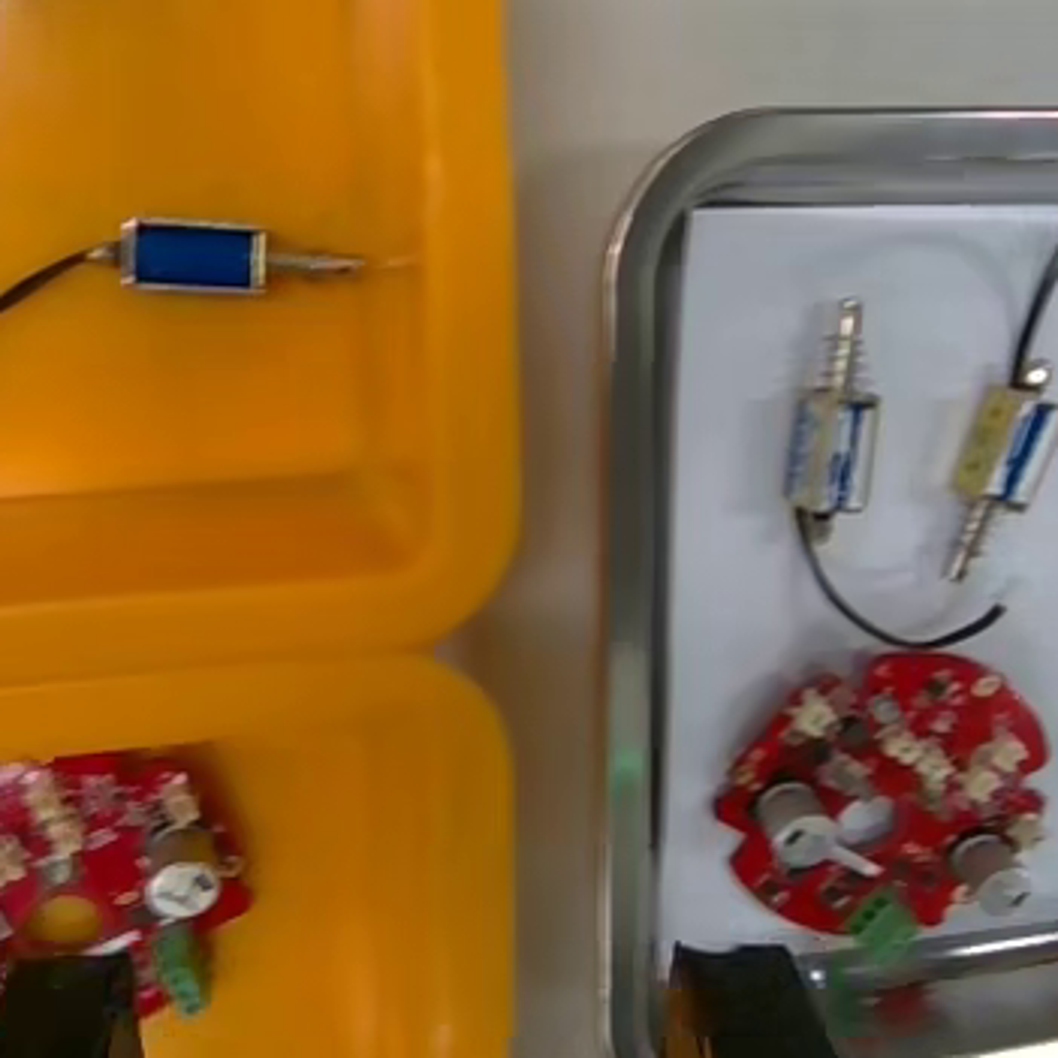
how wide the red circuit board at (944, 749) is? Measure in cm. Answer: The red circuit board at (944, 749): about 8.8 cm.
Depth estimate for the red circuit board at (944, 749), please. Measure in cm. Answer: Somewhere near 31.7 cm.
